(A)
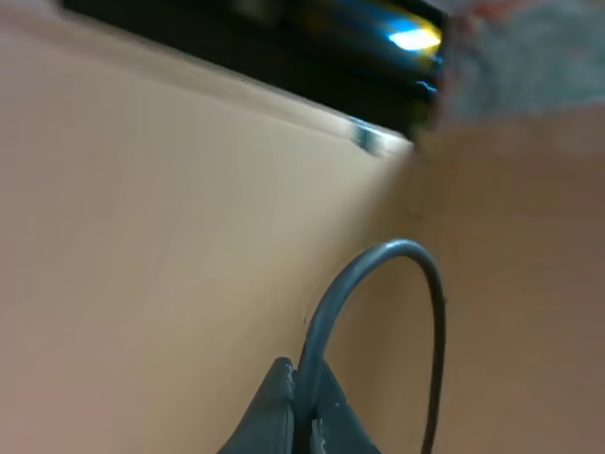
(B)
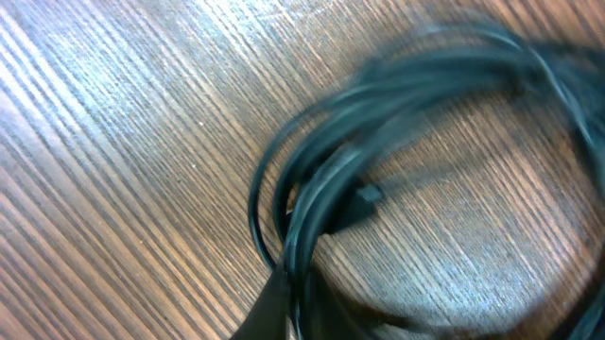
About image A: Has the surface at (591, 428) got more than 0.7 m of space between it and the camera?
No.

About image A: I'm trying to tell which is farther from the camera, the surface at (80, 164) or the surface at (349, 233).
The surface at (349, 233).

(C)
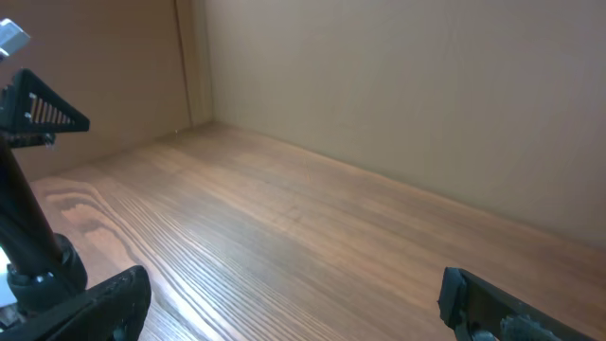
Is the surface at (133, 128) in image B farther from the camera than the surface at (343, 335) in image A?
No.

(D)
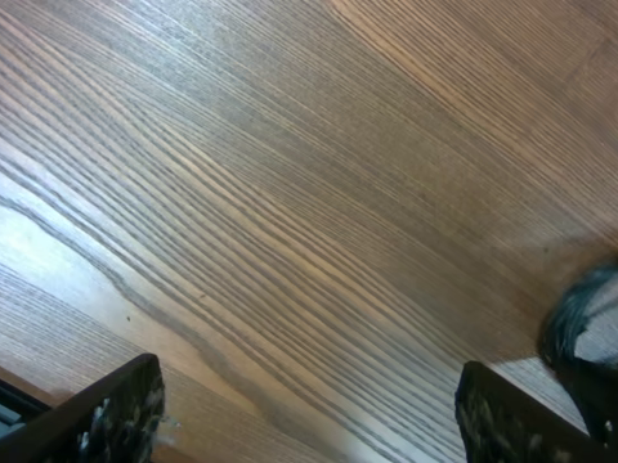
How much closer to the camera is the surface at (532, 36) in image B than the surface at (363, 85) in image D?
0.191 m.

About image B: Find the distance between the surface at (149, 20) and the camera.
0.100 m.

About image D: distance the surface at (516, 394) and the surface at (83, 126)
0.296 m.

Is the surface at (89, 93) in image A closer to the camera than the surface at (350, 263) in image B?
No.

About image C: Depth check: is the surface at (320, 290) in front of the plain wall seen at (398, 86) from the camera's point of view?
Yes.

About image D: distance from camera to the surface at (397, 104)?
0.281 m.

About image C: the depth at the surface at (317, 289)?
0.552 m.

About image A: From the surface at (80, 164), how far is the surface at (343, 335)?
0.451 m.

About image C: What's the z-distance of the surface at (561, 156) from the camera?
0.654 m.

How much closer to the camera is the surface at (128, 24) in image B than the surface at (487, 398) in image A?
0.518 m.

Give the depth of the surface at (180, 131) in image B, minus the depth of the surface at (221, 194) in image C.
-0.699 m.

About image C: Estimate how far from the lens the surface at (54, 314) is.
0.062 m.

